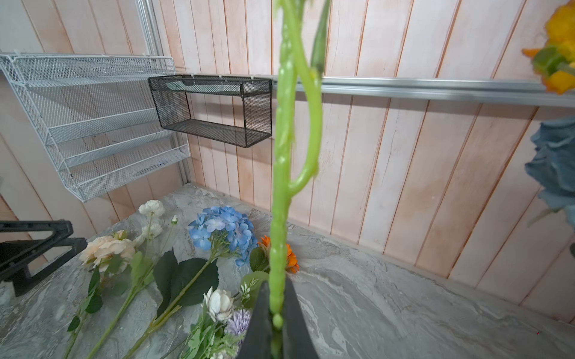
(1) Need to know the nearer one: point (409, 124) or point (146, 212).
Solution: point (409, 124)
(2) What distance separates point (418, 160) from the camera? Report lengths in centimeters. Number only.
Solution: 42.3
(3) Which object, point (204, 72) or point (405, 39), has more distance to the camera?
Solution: point (204, 72)
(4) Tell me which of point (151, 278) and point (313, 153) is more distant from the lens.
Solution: point (151, 278)
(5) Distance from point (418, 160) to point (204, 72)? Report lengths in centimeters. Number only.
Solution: 62.3
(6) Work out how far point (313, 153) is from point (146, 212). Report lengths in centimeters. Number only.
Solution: 64.6
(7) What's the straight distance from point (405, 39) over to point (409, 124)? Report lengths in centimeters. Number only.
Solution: 14.6
